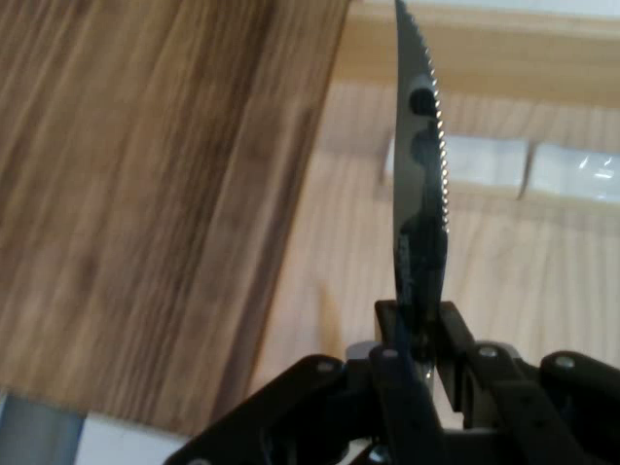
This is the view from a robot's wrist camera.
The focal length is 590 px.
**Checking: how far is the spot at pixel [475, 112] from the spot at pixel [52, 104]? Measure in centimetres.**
33.1 cm

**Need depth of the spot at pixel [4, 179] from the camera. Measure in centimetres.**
42.4 cm

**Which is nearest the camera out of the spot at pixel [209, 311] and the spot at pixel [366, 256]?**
the spot at pixel [209, 311]

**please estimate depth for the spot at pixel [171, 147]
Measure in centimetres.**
40.7 cm

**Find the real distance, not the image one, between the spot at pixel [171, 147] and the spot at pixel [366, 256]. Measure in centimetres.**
17.0 cm

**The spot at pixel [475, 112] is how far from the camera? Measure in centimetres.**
49.0 cm

